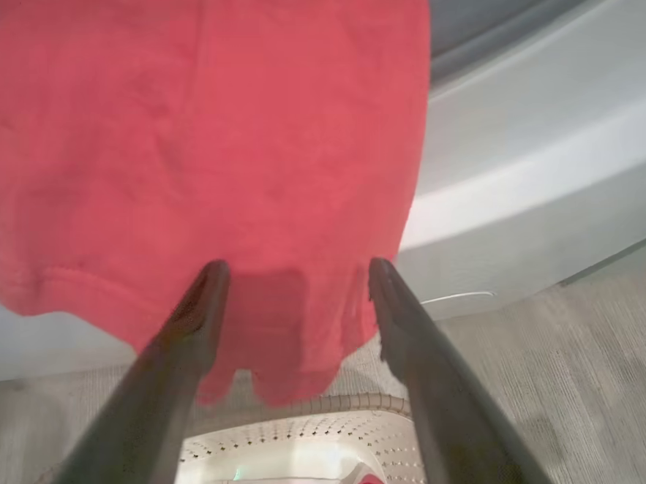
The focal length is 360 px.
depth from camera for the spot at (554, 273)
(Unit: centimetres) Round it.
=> 28
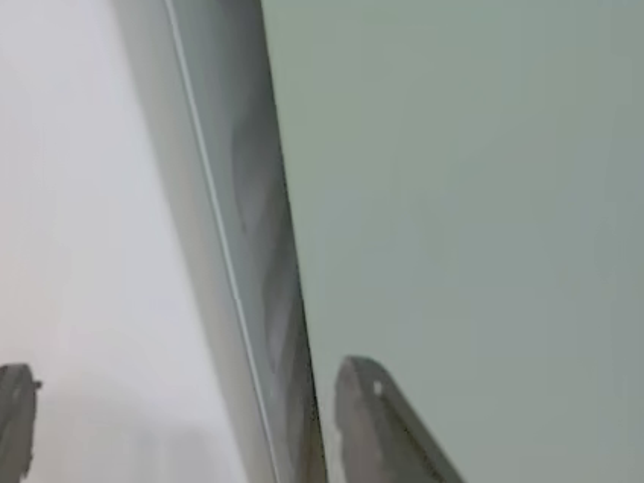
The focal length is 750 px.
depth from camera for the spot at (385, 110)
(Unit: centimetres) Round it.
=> 23
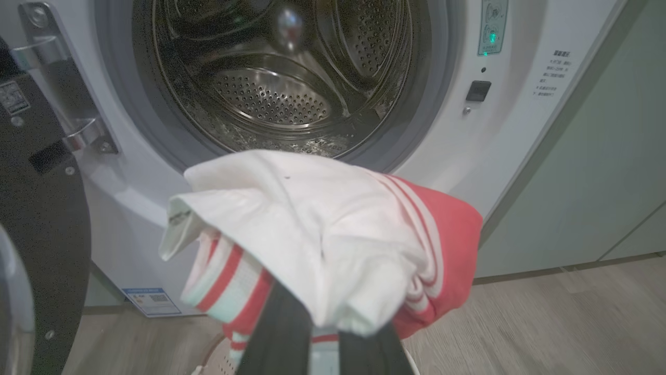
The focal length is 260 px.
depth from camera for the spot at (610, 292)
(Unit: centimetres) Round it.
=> 64
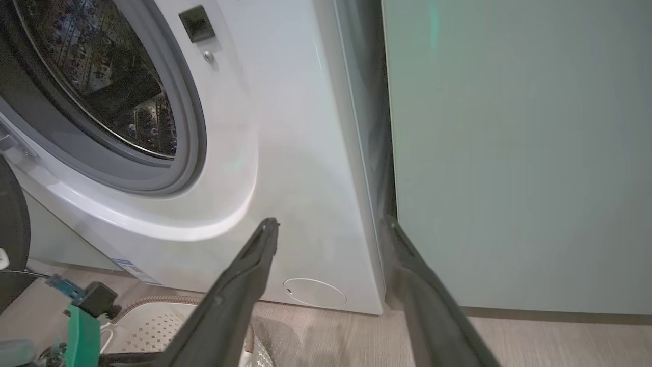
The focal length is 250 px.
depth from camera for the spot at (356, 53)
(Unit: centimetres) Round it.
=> 19
